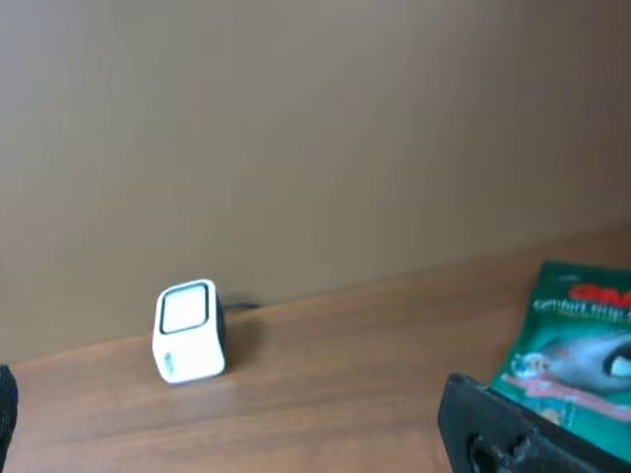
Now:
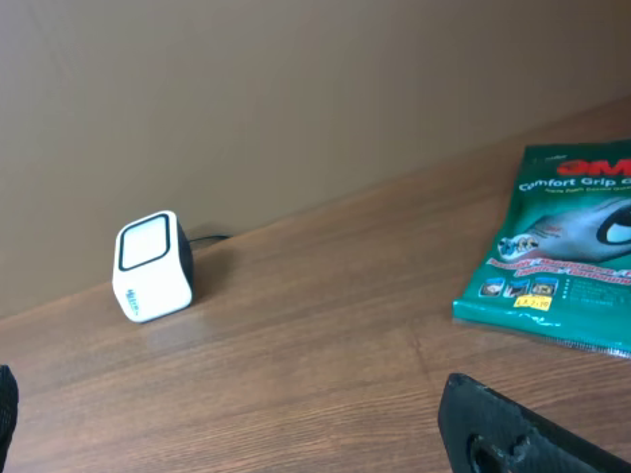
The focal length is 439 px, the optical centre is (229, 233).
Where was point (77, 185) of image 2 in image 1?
[126, 245]
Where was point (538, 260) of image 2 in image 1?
[548, 383]
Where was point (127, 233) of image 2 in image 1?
[168, 297]
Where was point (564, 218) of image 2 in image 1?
[573, 344]
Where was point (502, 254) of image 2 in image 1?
[515, 370]
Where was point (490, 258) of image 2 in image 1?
[504, 372]
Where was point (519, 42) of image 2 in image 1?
[541, 164]
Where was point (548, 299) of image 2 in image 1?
hidden
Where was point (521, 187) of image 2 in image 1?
[535, 304]
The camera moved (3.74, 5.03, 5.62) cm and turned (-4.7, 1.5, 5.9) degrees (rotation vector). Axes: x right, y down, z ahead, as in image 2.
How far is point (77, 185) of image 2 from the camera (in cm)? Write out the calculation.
In image 1: (126, 245)
Lens distortion: small
Corrected for the turn = (126, 245) rotated by (4.7, -1.5, -5.9) degrees = (114, 220)
Disparity in x = 114 - 77 = 37 px
Pixels from centre = 114 - 229 = -115 px
Depth = (focal length · move right - pixels from centre · move ahead) / disparity = (439 · 3.74 - (-115) · 5.62) / 37 = (1641.86 - (-646.3)) / 37 = 2288.16 / 37 = 61.8 cm
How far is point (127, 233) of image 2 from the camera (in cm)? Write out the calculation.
In image 1: (168, 297)
Lens distortion: small
Corrected for the turn = (168, 297) rotated by (4.7, -1.5, -5.9) degrees = (162, 267)
Disparity in x = 162 - 127 = 35 px
Pixels from centre = 162 - 229 = -67 px
Depth = (focal length · move right - pixels from centre · move ahead) / disparity = (439 · 3.74 - (-67) · 5.62) / 35 = (1641.86 - (-376.54)) / 35 = 2018.4 / 35 = 57.7 cm
